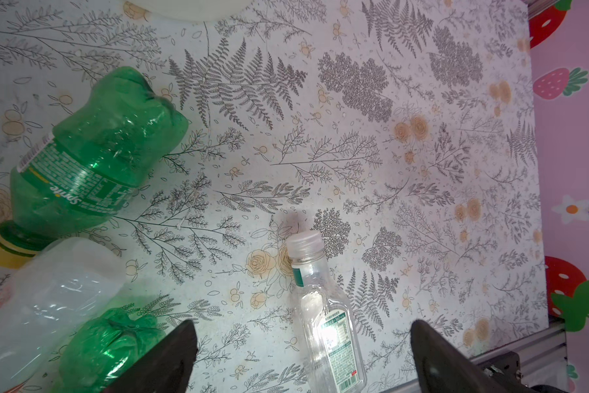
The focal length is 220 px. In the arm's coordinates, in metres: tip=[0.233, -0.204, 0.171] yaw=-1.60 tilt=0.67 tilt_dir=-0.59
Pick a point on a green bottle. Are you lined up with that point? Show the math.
Green bottle: pixel (79, 174)
Spot straight below the gripper: (245, 268)
Gap right in the picture: about -0.120 m
Gap up in the picture: about 0.078 m
Picture right, in the arm's axes = (cos(yaw), sin(yaw)) = (cos(-1.60), sin(-1.60)) = (-0.029, -1.000)
Picture up, in the arm's axes = (-sin(yaw), cos(yaw)) = (1.000, -0.029)
Move = gap right * picture right + gap up * picture up = -0.120 * (-0.029, -1.000) + 0.078 * (1.000, -0.029) = (0.081, 0.118) m
Goal = tip + move = (0.233, -0.204) + (0.081, 0.118) = (0.314, -0.086) m
Distance to move = sqrt(0.081^2 + 0.118^2) = 0.143 m
Lined up (within 0.02 m)? 0.143 >= 0.02, so no
